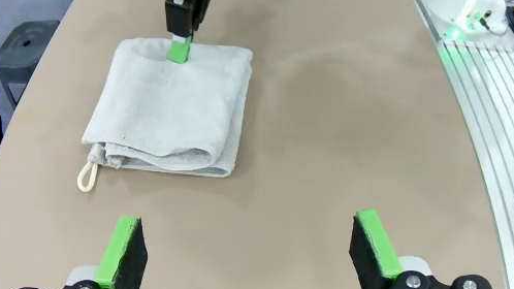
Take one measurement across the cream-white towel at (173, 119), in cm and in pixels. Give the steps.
Physical span: about 17.3 cm
Edge pixels: (94, 111), (240, 127)
Apparent span = sqrt((240 - 94)^2 + (127 - 111)^2) = 147 px
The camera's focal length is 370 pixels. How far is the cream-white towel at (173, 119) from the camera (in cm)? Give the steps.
Distance from the camera = focal length * physical span / apparent span = 370 * 17.3 / 147 = 43.5 cm
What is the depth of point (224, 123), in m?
0.403
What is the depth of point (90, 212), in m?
0.363
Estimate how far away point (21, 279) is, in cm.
31.3
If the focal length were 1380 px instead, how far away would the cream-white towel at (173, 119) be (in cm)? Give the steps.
Distance from the camera = focal length * physical span / apparent span = 1380 * 17.3 / 147 = 162.4 cm
